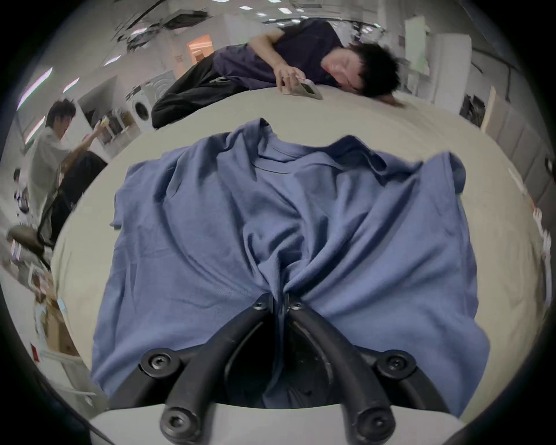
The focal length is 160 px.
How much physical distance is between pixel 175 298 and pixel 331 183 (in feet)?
0.551

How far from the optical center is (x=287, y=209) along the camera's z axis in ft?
0.452

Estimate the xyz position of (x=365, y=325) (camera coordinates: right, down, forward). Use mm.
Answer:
(58, 69, 87)

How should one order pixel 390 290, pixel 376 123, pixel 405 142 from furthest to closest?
1. pixel 376 123
2. pixel 405 142
3. pixel 390 290

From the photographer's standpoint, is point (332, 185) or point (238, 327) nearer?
point (238, 327)

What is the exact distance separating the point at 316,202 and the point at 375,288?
0.083 m

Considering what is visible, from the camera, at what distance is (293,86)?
1.176ft

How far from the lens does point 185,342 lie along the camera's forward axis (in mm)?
89

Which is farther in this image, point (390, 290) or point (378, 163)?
point (378, 163)

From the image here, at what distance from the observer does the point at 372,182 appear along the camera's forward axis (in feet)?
0.481

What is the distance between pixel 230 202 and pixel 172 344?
0.133m

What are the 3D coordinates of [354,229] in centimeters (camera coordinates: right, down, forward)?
(5.9, 0.5, 11.9)

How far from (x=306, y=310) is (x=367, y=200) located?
0.107 metres

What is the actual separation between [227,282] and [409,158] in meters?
0.265

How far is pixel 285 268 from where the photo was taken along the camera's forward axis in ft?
0.366

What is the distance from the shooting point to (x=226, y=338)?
59 millimetres

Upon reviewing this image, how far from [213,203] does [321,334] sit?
13.4 centimetres

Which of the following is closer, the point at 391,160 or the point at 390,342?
the point at 390,342

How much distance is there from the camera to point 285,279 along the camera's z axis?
108 millimetres

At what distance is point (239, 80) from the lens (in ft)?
1.609

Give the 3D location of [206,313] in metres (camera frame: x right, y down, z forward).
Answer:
(-0.052, 0.065, 0.102)

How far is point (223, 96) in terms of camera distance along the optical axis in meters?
0.482

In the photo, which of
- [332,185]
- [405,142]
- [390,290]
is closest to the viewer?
[390,290]
